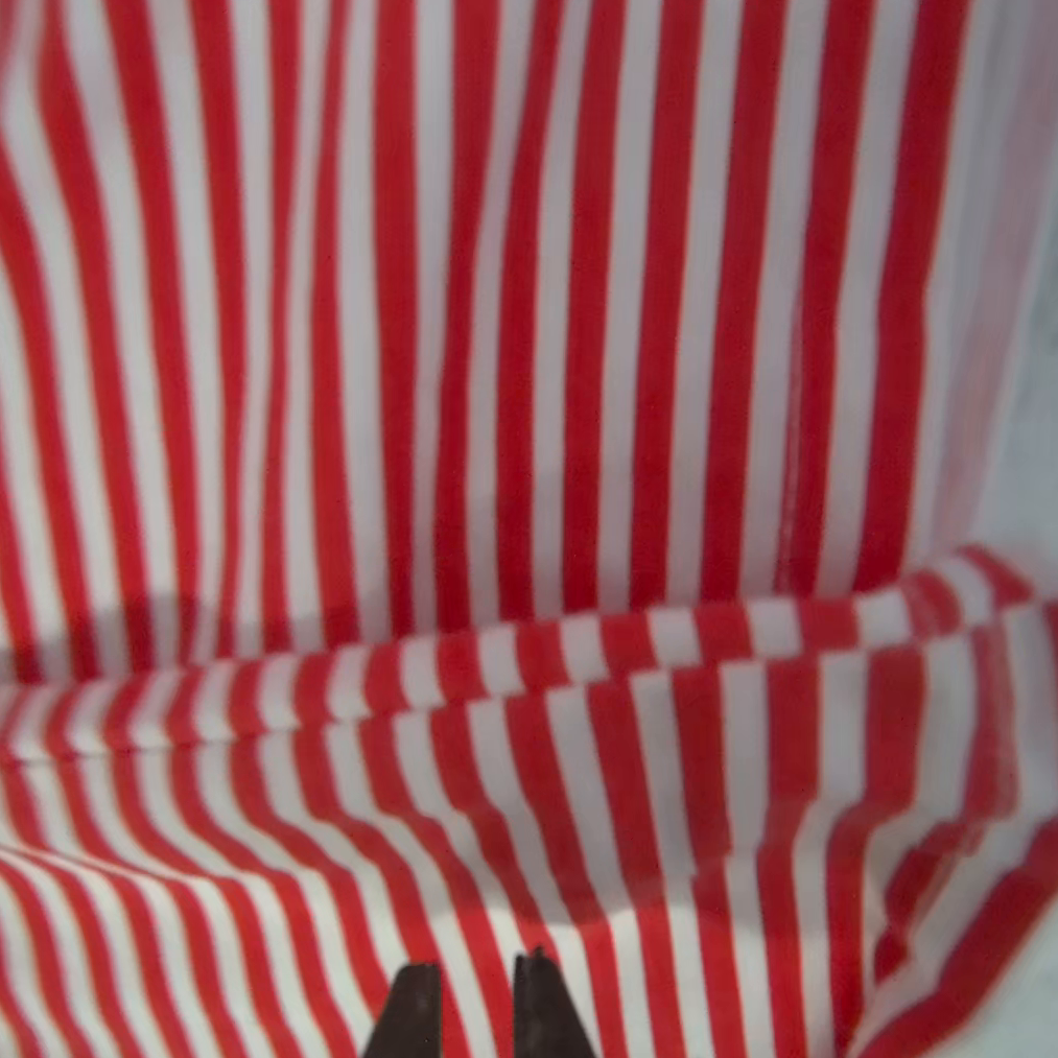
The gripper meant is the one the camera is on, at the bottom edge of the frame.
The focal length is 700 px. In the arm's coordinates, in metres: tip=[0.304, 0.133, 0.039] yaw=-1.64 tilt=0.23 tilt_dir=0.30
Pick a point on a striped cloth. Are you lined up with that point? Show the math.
Striped cloth: pixel (235, 461)
Where the gripper would land: (484, 900)
Offset right in the picture ~ -0.036 m
Offset up in the picture ~ 0.066 m
Picture right, in the arm's axes = (cos(yaw), sin(yaw)) = (cos(-1.64), sin(-1.64)) = (-0.069, -0.998)
Picture up, in the arm's axes = (-sin(yaw), cos(yaw)) = (0.998, -0.069)
Move = offset right * picture right + offset up * picture up = -0.036 * (-0.069, -0.998) + 0.066 * (0.998, -0.069) = (0.068, 0.031) m
Goal = tip + move = (0.304, 0.133) + (0.068, 0.031) = (0.372, 0.164) m
Distance to move = sqrt(0.068**2 + 0.031**2) = 0.075 m
Lined up (within 0.02 m)? 0.075 >= 0.02, so no
